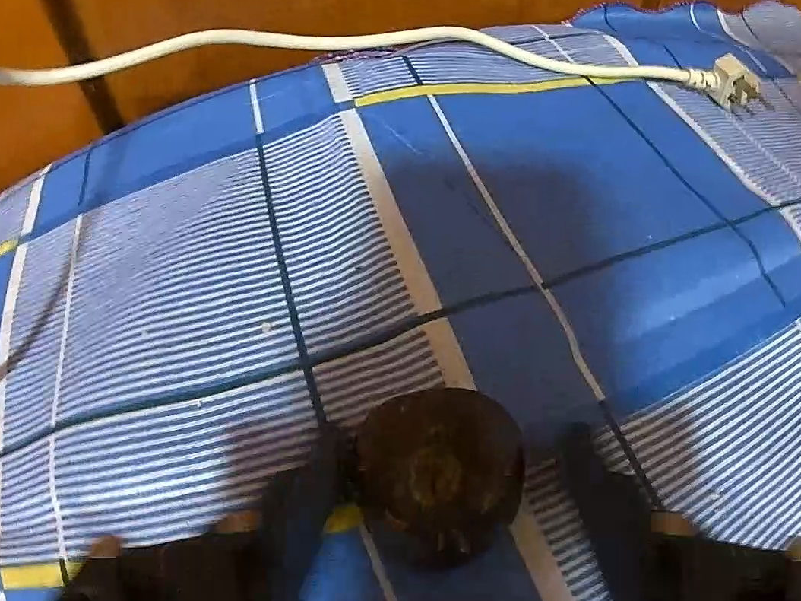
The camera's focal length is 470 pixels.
Measured from the camera, is the dark round fruit at (441, 475) farther or closer than the blue checked cloth at (609, 249)? closer
Would the dark round fruit at (441, 475) be narrow enough to fit between fingers spread 2.6 cm apart? No.
Does the blue checked cloth at (609, 249) appear to the left or to the right of the dark round fruit at (441, 475) in the frame? right
Image-space vertical direction needed to move the blue checked cloth at (609, 249) onto the dark round fruit at (441, 475): up or down? down
